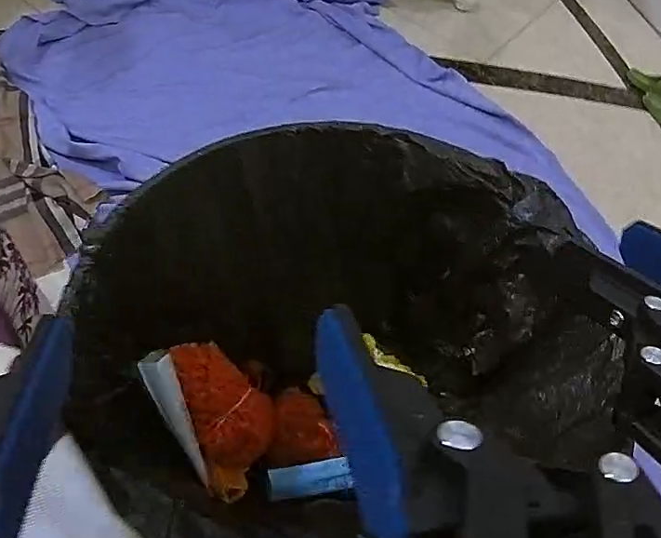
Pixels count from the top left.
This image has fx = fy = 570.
What's the depth to the spot at pixel (x=464, y=89)? Answer in a sentence. -> The estimated depth of the spot at pixel (x=464, y=89) from the camera is 129.7 cm.
What's the depth to the spot at pixel (x=265, y=203)? Answer in a sentence. -> The estimated depth of the spot at pixel (x=265, y=203) from the camera is 30.9 cm.
What's the depth to the spot at pixel (x=616, y=195)? Answer in a sentence. -> The estimated depth of the spot at pixel (x=616, y=195) from the camera is 122.5 cm.
